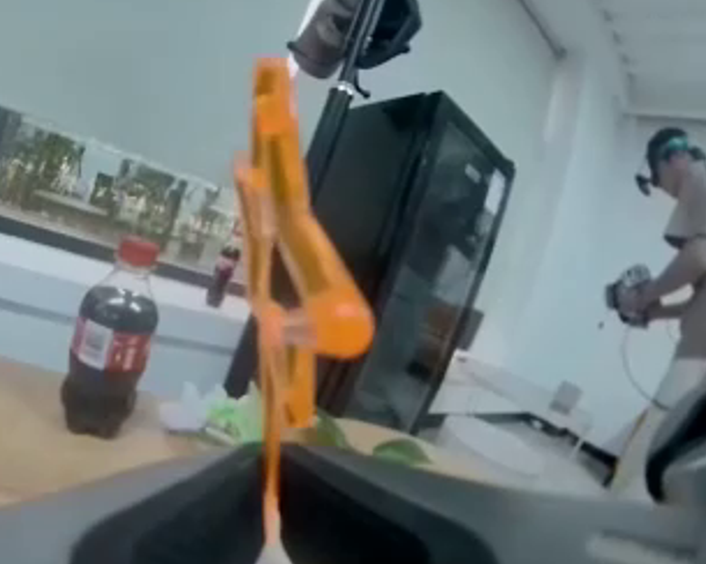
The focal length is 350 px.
What's the depth of the point at (126, 421) in this frame?
=> 246 mm
Depth-wise, the black cabinet at (415, 234) or the point at (459, 290): which comes first?
=> the black cabinet at (415, 234)
